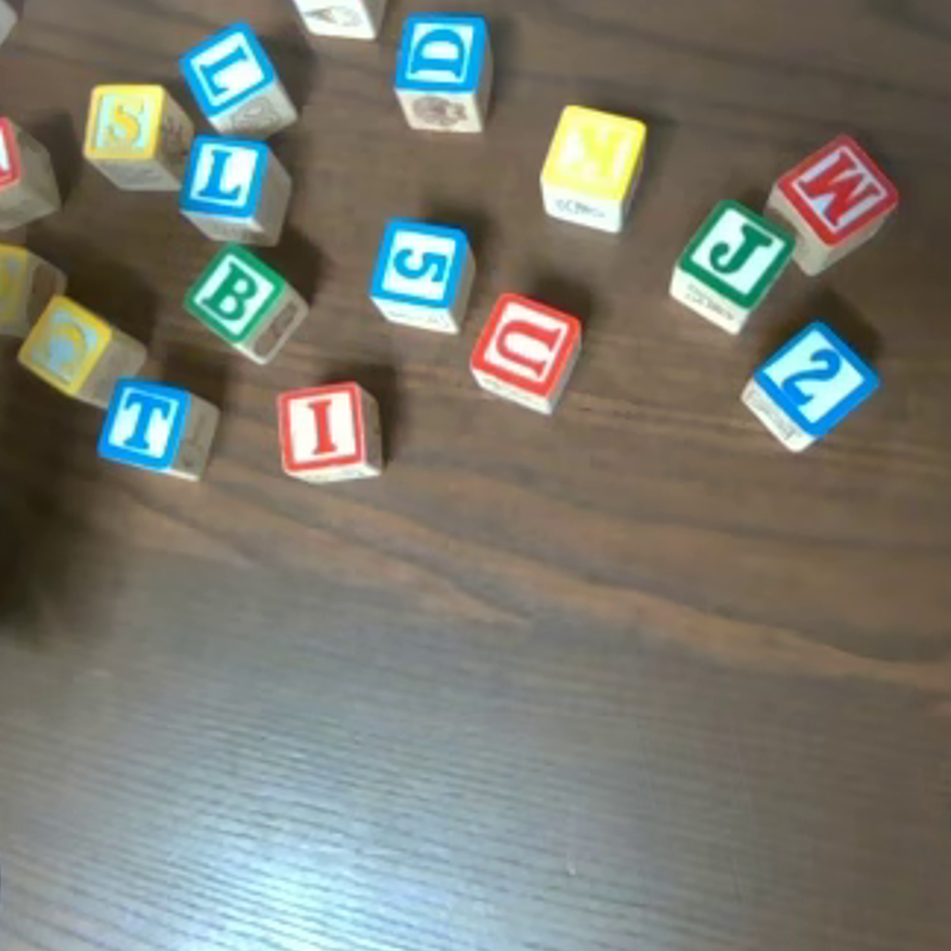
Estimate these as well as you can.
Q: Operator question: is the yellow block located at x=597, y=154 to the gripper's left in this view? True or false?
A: False.
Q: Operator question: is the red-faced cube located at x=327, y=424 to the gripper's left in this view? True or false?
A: True.
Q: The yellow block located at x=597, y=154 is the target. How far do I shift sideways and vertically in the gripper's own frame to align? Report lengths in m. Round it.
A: Go 0.05 m right and 0.04 m up.
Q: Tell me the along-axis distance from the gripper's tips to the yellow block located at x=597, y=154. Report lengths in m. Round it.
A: Something like 0.28 m.
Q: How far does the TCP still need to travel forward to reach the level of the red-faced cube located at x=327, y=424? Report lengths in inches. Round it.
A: 10 in or so.
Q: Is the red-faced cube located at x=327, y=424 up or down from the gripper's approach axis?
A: Shift down.
